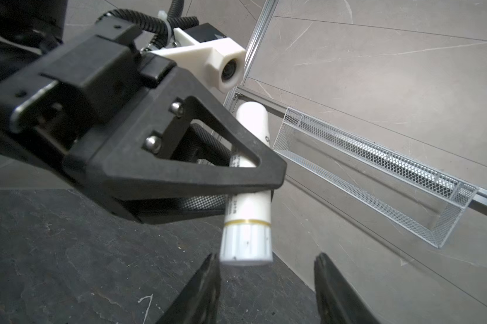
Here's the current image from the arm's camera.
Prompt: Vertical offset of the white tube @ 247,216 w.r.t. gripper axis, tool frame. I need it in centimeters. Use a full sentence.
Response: The vertical component of the white tube @ 247,216's offset from the gripper axis, in the wrist image, is 1.6 centimeters up.

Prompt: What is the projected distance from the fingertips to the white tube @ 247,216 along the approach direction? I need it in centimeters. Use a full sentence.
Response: The forward offset of the white tube @ 247,216 from the gripper's fingertips along the gripper's axis is 1.1 centimeters.

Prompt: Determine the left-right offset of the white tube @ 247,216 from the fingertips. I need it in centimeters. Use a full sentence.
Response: Centering the tool tip on the white tube @ 247,216 calls for a sideways translation of 0.9 centimeters to the left.

